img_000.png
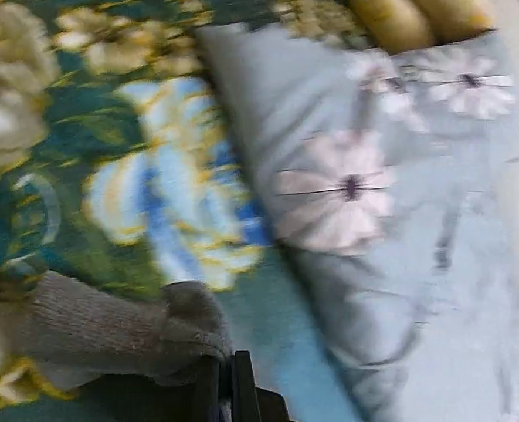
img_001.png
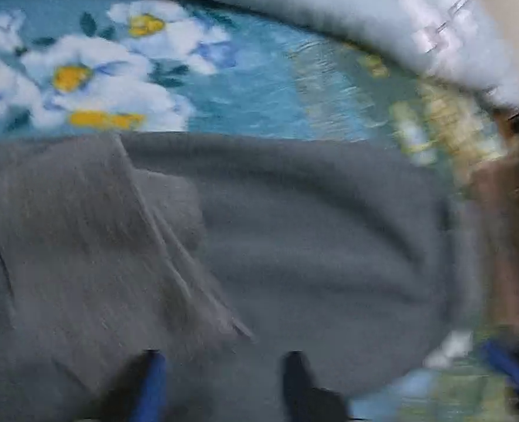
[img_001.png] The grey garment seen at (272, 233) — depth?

220 millimeters

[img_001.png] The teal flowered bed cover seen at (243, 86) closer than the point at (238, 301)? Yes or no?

no

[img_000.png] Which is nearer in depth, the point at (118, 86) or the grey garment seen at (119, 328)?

the grey garment seen at (119, 328)

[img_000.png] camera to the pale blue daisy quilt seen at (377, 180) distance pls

407 millimeters

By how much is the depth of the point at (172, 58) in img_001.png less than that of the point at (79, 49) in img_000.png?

36 millimeters

